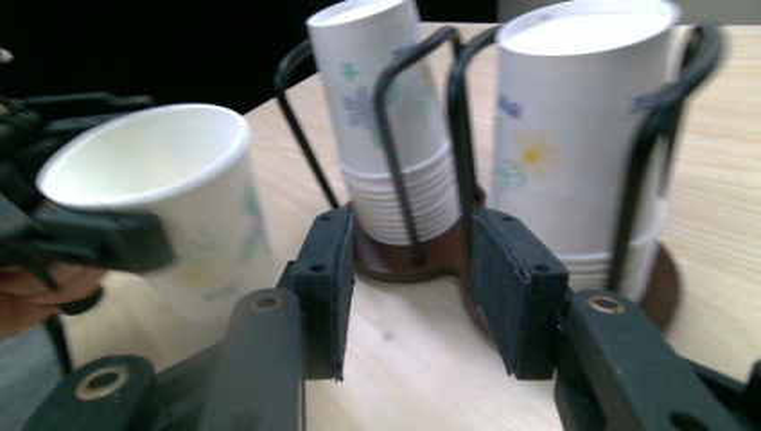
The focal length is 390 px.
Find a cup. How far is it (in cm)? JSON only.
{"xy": [160, 162], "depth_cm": 17.6}
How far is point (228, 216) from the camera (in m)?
0.144
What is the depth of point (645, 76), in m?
0.116
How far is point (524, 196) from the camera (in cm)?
15.2
